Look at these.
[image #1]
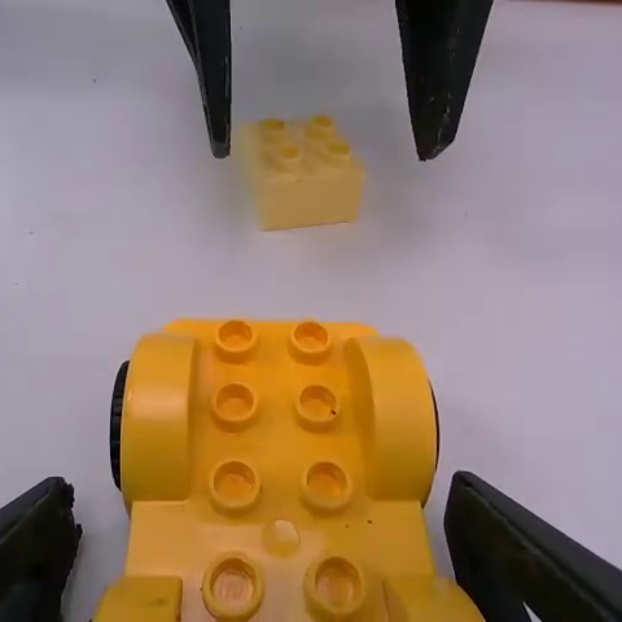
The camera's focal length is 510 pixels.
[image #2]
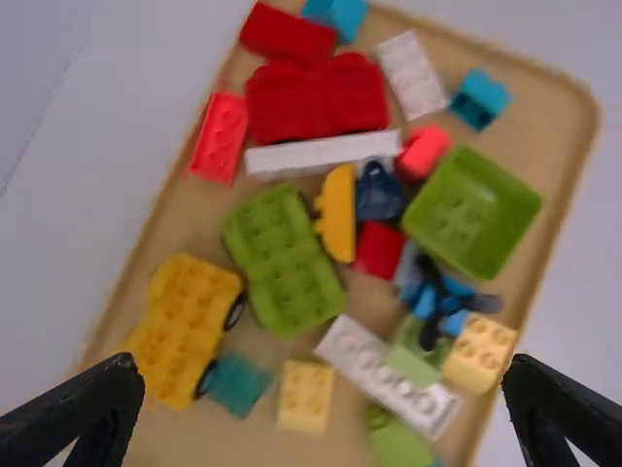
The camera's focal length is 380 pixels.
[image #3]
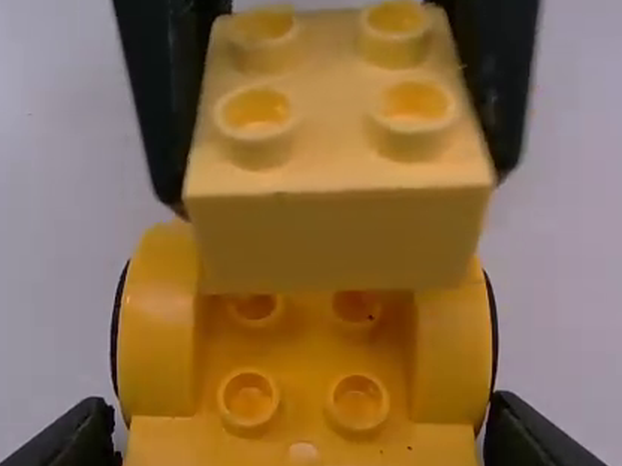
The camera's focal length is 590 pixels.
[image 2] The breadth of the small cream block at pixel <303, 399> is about 3.4 cm.
